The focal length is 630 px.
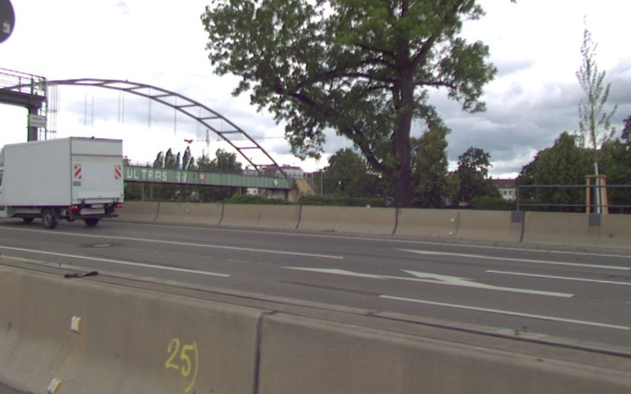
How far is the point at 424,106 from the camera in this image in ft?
85.2

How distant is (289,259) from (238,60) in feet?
47.0

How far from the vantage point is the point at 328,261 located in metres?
12.2

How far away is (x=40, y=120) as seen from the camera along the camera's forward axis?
100.0 feet

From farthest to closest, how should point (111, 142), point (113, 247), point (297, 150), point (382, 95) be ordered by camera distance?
point (297, 150), point (382, 95), point (111, 142), point (113, 247)

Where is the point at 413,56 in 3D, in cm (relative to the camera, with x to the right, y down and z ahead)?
(416, -582, 2691)

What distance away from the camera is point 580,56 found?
68.4 ft

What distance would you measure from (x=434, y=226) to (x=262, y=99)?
16245 mm

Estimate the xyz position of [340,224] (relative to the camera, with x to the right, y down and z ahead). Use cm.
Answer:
(70, 77, 1873)

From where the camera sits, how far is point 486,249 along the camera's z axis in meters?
14.0

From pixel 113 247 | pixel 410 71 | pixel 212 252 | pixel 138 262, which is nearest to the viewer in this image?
pixel 138 262

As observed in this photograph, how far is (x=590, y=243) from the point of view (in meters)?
14.4

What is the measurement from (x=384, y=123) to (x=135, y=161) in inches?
403

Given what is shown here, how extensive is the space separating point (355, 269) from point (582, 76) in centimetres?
1354

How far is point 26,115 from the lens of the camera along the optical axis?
29449 mm

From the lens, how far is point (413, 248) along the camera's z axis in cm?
1452

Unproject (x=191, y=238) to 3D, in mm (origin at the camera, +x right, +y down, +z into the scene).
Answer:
(-3463, 1120, 17330)

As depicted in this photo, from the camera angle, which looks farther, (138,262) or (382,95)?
(382,95)

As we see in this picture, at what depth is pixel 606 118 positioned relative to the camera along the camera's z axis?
20505 mm

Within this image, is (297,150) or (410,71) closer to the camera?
(410,71)

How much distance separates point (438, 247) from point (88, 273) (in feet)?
25.6

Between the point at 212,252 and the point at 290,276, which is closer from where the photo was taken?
the point at 290,276

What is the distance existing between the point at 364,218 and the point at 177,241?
542 cm
